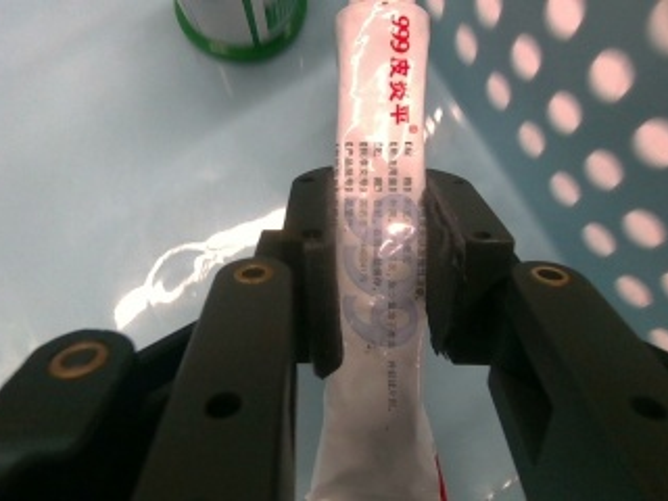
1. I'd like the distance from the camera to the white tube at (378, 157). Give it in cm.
9.6cm
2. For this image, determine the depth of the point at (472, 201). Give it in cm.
9.4cm
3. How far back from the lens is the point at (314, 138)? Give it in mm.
135mm
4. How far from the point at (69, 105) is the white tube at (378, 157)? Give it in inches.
4.0in
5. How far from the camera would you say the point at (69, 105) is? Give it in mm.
138mm
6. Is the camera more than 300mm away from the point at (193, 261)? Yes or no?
no
